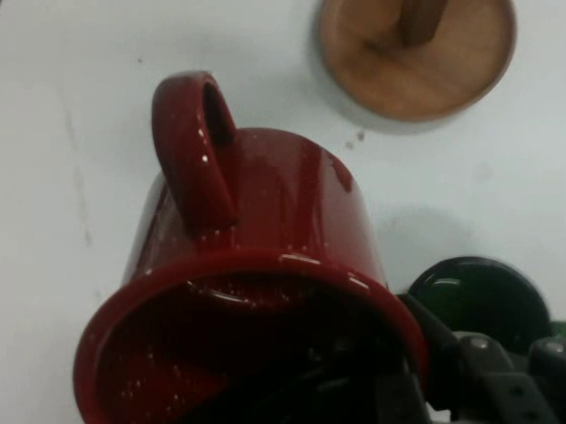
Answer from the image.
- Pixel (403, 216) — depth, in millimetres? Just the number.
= 458
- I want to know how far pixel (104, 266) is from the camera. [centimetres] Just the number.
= 46.5
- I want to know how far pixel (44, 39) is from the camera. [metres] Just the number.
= 0.497
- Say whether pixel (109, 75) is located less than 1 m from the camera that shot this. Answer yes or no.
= Yes
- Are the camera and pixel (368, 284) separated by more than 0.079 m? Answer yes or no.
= Yes
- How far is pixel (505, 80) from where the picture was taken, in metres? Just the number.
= 0.472
